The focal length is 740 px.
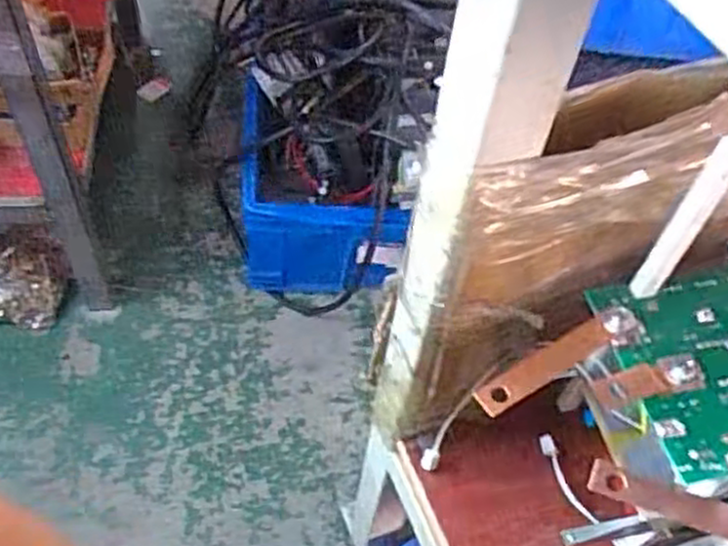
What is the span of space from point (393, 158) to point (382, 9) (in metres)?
0.26

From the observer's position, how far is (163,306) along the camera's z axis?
1.20 metres

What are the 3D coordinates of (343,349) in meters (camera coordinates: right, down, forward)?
(-0.033, 0.120, 1.157)

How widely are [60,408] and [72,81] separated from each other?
1.560 feet

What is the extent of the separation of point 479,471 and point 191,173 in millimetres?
966

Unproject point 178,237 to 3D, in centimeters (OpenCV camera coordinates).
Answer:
(-33.1, -6.3, 130.2)

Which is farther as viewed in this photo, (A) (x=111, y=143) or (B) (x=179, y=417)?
(A) (x=111, y=143)

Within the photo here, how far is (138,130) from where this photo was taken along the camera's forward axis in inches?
59.43

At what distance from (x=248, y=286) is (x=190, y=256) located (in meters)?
0.13

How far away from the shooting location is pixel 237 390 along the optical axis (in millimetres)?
1105

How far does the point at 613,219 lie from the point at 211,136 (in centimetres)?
106.1

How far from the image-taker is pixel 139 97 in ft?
4.97

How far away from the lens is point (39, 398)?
3.566 ft

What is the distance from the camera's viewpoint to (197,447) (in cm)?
105.5

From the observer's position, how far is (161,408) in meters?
1.09

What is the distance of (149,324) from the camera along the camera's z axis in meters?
1.17

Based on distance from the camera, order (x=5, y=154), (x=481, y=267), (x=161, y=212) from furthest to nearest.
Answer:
1. (x=161, y=212)
2. (x=5, y=154)
3. (x=481, y=267)

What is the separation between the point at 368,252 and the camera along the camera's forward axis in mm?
1149

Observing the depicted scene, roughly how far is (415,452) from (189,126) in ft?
3.28

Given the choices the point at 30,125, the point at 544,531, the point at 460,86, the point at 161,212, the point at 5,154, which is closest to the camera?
the point at 460,86

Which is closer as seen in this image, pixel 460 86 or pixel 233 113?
pixel 460 86

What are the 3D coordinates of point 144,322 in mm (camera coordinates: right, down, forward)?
(-352, 79, 1171)

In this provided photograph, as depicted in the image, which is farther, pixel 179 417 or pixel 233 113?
pixel 233 113
